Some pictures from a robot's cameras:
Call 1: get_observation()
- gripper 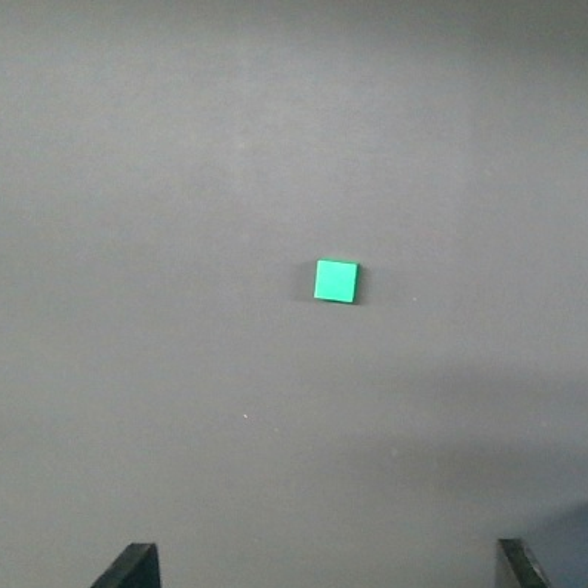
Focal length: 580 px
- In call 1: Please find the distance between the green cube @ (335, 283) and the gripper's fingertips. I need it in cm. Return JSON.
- {"estimate_cm": 39.1}
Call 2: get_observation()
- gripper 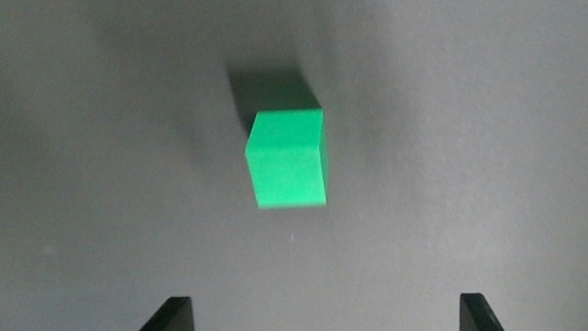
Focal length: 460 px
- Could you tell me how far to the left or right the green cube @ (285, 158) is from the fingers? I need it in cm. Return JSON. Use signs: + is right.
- {"right_cm": -2.2}
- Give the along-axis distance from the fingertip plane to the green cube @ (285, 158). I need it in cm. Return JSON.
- {"estimate_cm": 5.1}
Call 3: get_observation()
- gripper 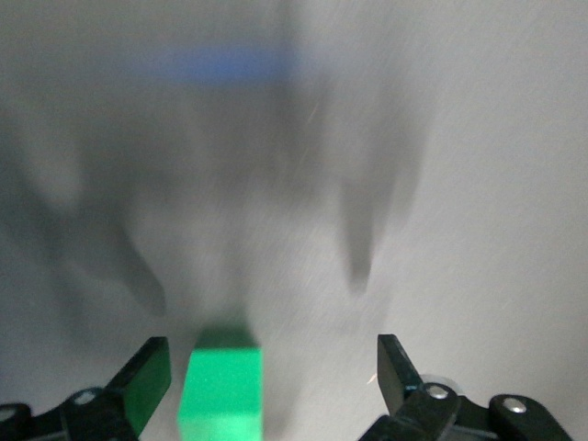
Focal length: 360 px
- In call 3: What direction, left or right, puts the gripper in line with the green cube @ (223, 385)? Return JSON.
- {"estimate": "left"}
